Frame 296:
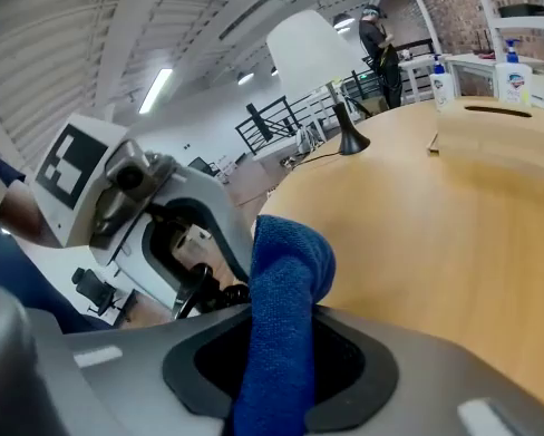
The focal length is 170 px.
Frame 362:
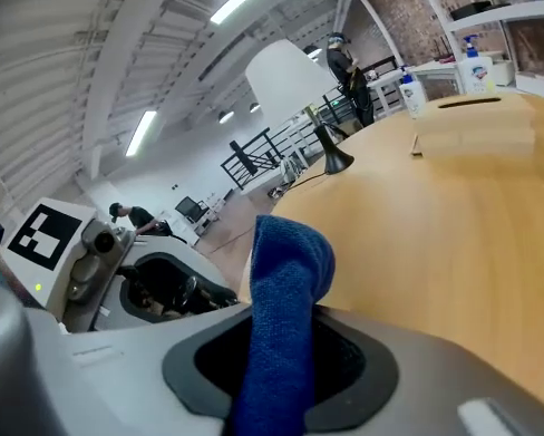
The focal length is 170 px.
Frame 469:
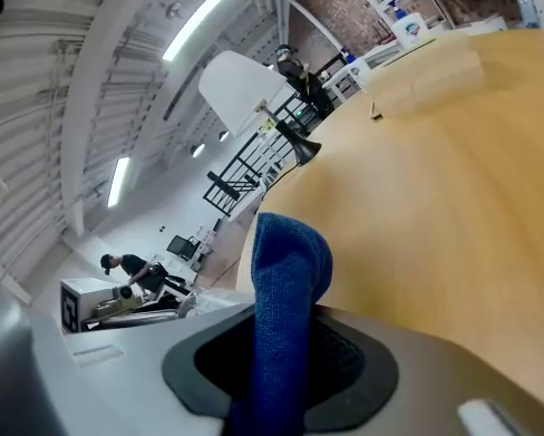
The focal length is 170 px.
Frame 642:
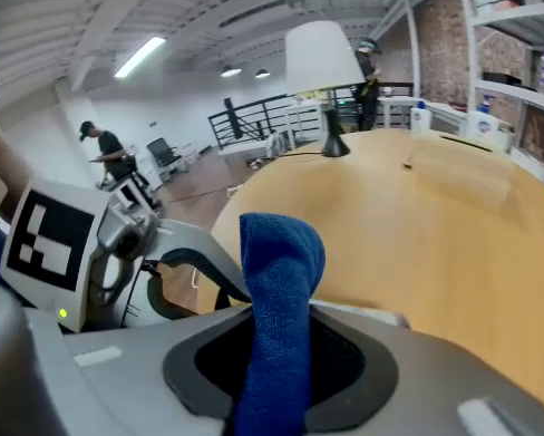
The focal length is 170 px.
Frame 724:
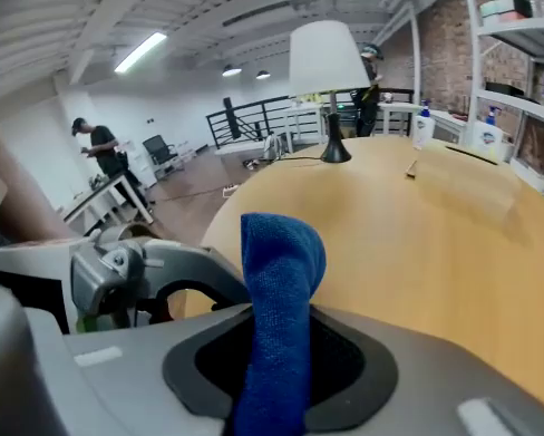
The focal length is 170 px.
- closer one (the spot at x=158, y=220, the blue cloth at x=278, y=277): The blue cloth at x=278, y=277.
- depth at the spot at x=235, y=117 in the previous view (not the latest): 356.2 centimeters.
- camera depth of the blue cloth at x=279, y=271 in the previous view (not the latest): 8.4 centimeters.
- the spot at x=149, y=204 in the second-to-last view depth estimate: 227.6 centimeters.
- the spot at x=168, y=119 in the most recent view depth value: 354.1 centimeters.
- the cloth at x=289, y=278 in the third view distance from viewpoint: 8.5 centimeters.
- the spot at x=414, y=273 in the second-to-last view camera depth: 16.2 centimeters.
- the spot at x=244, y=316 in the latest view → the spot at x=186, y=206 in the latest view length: 235.5 centimeters.
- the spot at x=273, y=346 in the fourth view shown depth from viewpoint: 6.8 centimeters.
